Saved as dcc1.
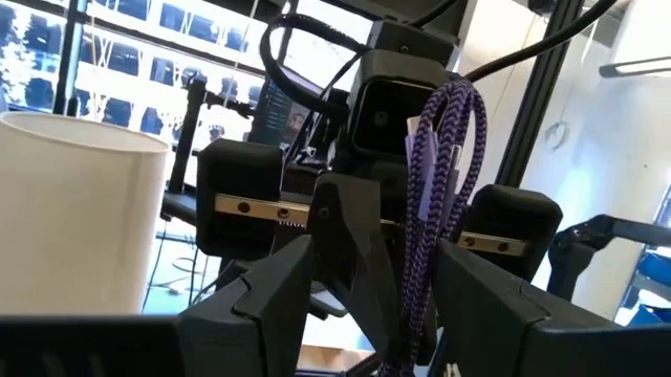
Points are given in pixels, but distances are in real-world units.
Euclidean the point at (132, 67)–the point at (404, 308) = 3.67 meters
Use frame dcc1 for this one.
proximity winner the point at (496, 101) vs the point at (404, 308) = the point at (404, 308)
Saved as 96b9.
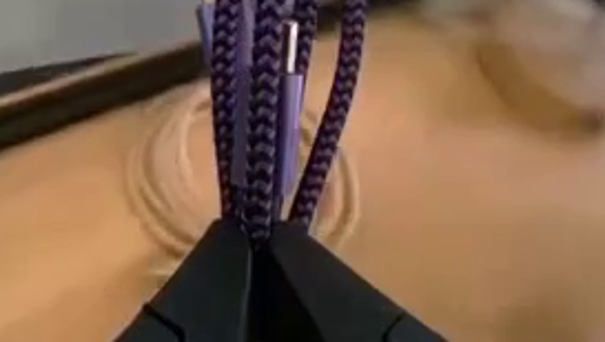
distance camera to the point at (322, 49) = 0.56 meters
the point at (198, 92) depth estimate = 0.49 meters
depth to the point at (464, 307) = 0.50 meters
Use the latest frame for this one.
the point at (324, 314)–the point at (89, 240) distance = 0.36 meters
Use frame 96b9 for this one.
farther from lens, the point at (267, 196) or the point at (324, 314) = the point at (267, 196)
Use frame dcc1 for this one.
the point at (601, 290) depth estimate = 2.88 meters
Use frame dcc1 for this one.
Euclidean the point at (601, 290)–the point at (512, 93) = 1.86 meters
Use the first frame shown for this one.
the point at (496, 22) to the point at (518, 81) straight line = 0.57 meters
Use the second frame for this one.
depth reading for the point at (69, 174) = 0.43 meters
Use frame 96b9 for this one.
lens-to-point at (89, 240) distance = 0.41 meters
